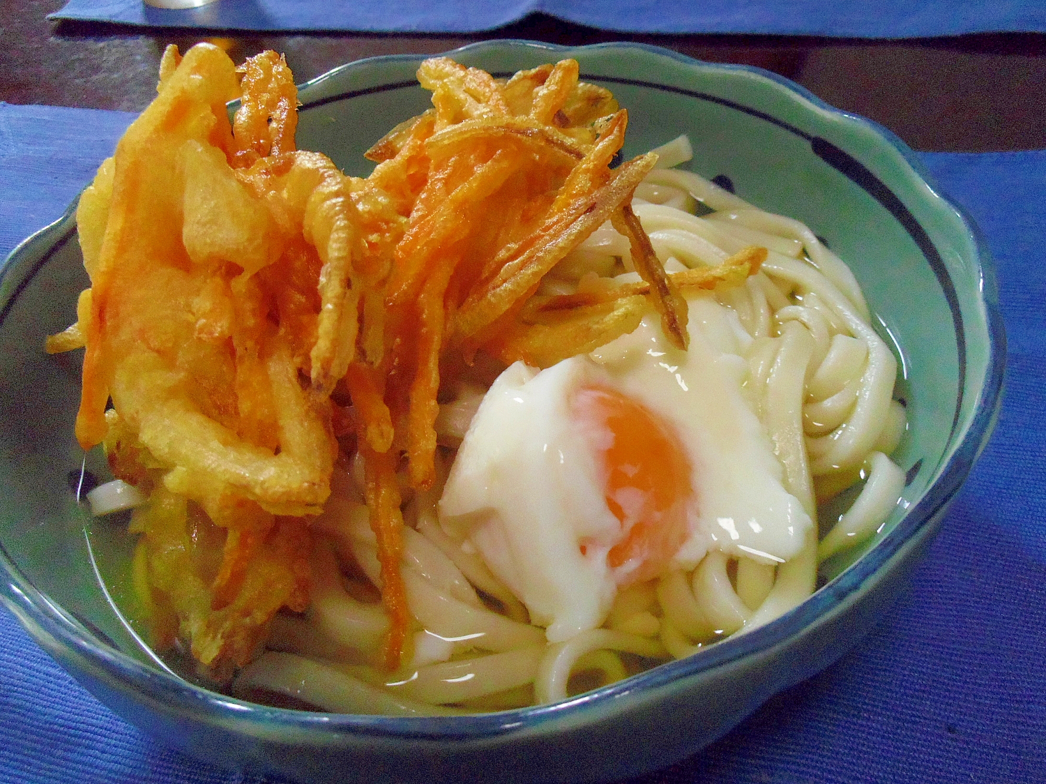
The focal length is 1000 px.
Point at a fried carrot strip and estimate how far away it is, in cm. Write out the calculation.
Position in the image: (628, 289)
Edges: (520, 314), (764, 258)
Apparent span = √((764 - 520)² + (314 - 258)²) = 250 px
True span ≈ 5.3 cm
Depth = focal length × true span / apparent span = 1000 × 5.3 / 250 = 21.2 cm
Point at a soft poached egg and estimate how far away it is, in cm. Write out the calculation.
Position in the image: (618, 470)
Edges: (452, 533), (753, 417)
Apparent span = √((753 - 452)² + (533 - 417)²) = 323 px
True span ≈ 6.0 cm
Depth = focal length × true span / apparent span = 1000 × 6.0 / 323 = 18.6 cm
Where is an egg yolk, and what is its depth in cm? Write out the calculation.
Position in the image: (638, 481)
Edges: (615, 391), (661, 571)
Apparent span = √((661 - 615)² + (571 - 391)²) = 186 px
True span ≈ 3.5 cm
Depth = focal length × true span / apparent span = 1000 × 3.5 / 186 = 18.8 cm
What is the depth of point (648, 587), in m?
0.20
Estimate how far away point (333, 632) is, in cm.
18.8
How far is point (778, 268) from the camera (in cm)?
24.3
